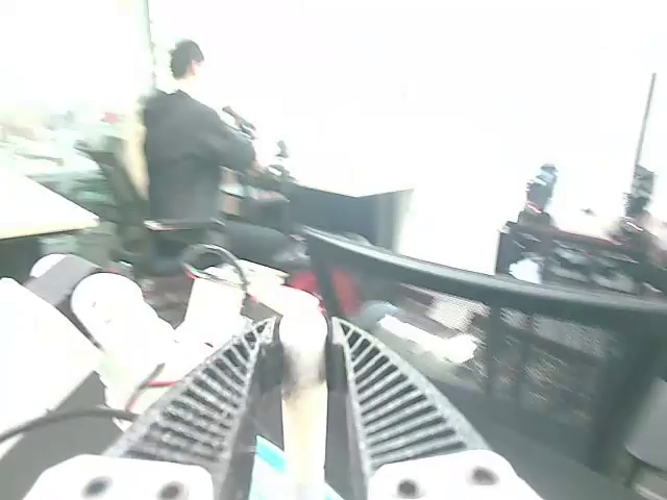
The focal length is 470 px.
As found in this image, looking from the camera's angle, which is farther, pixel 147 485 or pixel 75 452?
pixel 75 452

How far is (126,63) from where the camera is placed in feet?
9.39

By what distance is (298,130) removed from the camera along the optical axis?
2964mm

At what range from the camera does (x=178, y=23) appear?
116.67 inches

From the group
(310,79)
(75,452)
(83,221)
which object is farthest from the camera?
(310,79)

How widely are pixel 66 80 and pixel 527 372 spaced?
292.5 centimetres

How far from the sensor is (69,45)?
2.65 meters

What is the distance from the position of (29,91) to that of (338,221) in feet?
6.18

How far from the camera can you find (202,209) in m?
1.89

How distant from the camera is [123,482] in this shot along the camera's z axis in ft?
0.23

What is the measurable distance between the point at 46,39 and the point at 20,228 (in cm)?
184.2

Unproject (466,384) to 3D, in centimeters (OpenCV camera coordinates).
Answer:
(18.8, 19.0, 64.4)

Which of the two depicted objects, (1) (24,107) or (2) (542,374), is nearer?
(2) (542,374)

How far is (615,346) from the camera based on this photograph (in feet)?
1.75

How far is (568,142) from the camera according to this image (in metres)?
1.86

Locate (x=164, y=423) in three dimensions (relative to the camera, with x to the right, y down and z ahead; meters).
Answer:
(-0.030, 0.033, 0.087)

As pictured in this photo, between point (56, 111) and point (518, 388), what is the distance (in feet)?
9.55

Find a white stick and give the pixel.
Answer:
(303, 366)
